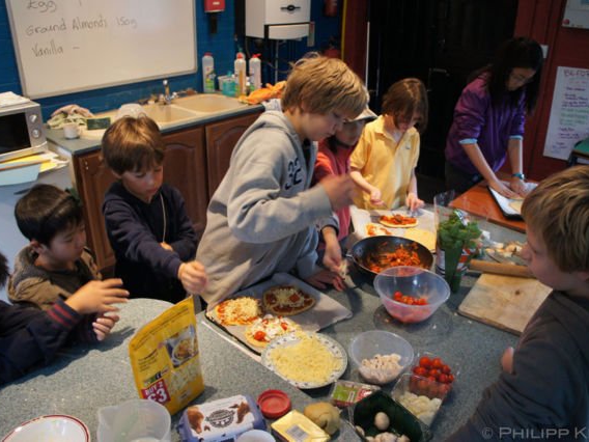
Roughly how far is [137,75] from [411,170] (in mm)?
2080

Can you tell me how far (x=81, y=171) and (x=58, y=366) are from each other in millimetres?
1779

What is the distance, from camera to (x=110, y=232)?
1.63m

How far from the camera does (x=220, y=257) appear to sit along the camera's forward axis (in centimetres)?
148

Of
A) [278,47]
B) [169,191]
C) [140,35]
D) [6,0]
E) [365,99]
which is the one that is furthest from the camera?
[278,47]

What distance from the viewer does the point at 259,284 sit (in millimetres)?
1506

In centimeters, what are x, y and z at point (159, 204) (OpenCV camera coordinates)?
(-46, -6, 175)

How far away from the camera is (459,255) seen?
1.50 m

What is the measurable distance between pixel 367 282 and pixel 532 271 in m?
0.68

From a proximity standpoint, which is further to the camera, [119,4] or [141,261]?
[119,4]

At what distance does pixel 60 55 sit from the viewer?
2985 mm

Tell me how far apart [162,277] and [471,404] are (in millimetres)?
1089

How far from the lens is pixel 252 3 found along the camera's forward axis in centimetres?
368

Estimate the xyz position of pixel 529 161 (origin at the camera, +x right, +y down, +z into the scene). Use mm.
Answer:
(1825, -463, 3918)

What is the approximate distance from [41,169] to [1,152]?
25 centimetres

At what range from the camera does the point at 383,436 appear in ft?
3.27

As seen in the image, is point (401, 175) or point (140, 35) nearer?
point (401, 175)

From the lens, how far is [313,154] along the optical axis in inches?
58.9

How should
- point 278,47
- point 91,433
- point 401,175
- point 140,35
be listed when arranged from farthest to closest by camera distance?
point 278,47
point 140,35
point 401,175
point 91,433

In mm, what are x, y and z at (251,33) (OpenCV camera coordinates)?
(-318, -1388, 3778)

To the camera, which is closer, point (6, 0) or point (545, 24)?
point (6, 0)

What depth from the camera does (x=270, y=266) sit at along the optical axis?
151cm

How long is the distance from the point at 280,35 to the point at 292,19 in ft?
0.61
